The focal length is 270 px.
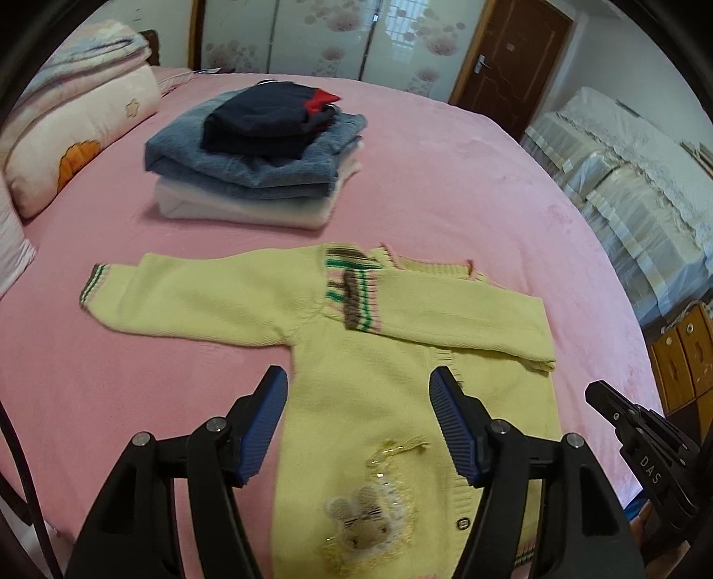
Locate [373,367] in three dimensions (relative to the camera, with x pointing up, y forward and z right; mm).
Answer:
(-56, 236, 15)

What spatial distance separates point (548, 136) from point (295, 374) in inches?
78.32

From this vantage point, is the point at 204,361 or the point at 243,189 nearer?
the point at 204,361

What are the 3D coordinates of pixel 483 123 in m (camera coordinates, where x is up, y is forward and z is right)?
(0.863, 1.004, 0.610)

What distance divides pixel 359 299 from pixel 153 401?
0.220 metres

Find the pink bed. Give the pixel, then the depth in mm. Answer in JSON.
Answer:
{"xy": [468, 178], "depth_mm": 533}

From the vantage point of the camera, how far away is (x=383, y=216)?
383 mm

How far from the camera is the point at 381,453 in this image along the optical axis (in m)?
0.195

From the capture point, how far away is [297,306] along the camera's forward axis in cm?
25.5

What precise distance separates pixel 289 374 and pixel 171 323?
0.418ft

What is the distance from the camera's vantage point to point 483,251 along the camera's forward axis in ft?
1.260

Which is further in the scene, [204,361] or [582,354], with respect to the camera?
[582,354]

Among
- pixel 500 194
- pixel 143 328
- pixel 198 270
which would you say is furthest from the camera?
pixel 500 194

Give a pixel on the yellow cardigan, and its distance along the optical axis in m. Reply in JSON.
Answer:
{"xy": [379, 401], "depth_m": 0.220}

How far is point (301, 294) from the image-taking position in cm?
26.3

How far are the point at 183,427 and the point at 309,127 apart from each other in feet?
1.061

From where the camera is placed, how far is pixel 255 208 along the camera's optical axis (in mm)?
306

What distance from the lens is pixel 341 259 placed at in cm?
28.9

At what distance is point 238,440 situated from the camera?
6.7 cm
